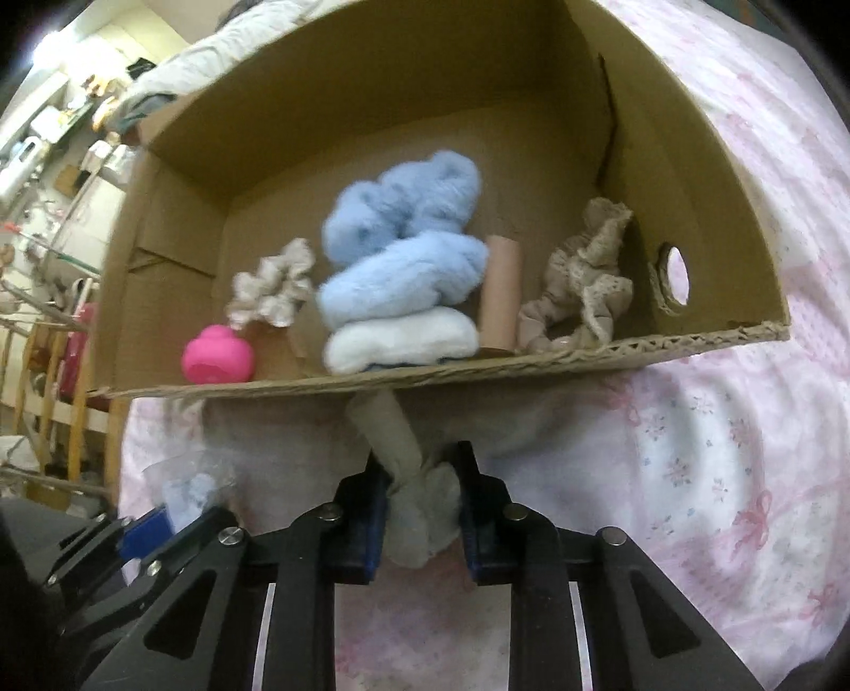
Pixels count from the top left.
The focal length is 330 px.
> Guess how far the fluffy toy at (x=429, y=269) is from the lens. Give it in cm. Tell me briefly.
It's roughly 11.1 centimeters from the lens.
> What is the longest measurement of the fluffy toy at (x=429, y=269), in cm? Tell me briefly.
That's around 7.0 centimeters.
